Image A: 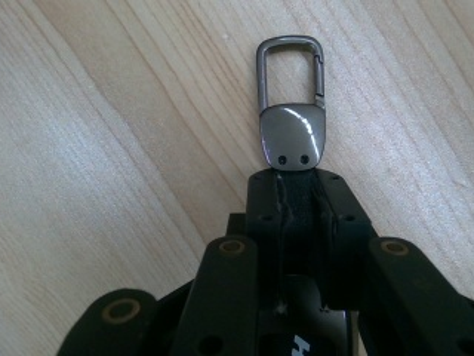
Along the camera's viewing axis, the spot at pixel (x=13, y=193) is 5 inches out.
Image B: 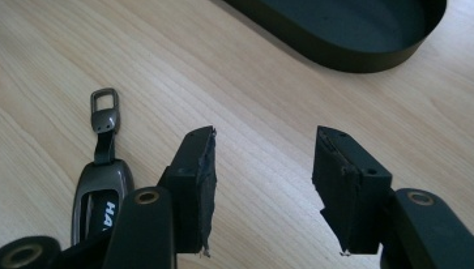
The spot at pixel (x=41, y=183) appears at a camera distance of 8 inches.
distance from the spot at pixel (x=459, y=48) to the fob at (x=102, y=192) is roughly 13 inches
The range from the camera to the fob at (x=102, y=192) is 8 inches.
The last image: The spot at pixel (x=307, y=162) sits 9 inches from the camera.
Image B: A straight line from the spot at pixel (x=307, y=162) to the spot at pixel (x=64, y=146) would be 7 inches long.
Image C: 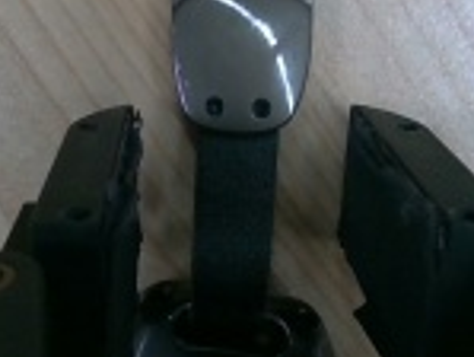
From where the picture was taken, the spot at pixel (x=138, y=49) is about 4 inches away.
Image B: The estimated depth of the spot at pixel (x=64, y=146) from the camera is 9 inches.
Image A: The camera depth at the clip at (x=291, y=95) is 4 inches.
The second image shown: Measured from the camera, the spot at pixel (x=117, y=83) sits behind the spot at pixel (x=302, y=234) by 2 inches.
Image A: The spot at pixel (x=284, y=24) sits 4 inches from the camera.
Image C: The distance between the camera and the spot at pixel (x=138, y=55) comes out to 4 inches.
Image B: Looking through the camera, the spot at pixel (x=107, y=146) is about 8 inches away.
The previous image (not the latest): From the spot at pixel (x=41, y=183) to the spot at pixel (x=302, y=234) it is 8 inches.
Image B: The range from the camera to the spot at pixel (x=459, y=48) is 10 inches.
